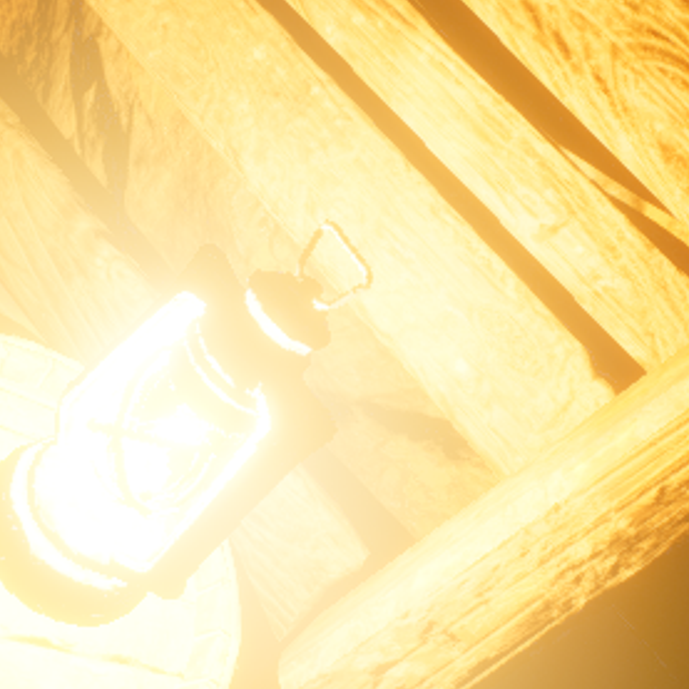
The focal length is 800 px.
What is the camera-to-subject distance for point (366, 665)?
117 centimetres

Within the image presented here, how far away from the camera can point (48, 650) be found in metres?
0.88

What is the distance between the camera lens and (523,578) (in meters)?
1.07

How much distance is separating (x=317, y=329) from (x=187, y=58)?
81cm

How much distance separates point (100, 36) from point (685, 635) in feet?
5.98

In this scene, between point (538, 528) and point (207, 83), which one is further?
point (207, 83)

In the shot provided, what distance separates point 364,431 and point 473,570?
107 cm

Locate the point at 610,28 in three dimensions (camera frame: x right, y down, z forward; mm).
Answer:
(406, -484, 1154)

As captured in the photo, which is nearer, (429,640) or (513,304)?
(429,640)

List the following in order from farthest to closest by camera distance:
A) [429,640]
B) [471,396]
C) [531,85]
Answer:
1. [531,85]
2. [471,396]
3. [429,640]

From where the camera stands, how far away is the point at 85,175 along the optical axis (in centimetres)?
211

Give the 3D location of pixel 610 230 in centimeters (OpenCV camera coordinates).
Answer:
(41, -18, 122)

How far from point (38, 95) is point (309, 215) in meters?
1.27

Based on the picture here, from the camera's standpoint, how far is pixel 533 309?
1279 mm

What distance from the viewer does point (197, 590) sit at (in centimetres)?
109

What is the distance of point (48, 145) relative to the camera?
86.1 inches

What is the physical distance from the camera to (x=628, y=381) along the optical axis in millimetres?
1727

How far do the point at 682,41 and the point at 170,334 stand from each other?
0.85 metres

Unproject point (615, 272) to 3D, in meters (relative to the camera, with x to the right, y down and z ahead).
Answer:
(0.42, -0.12, 1.23)

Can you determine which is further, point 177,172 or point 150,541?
point 177,172

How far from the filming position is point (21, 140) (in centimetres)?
156

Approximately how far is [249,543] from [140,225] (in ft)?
3.08

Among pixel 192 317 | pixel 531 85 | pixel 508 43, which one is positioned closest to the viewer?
pixel 192 317
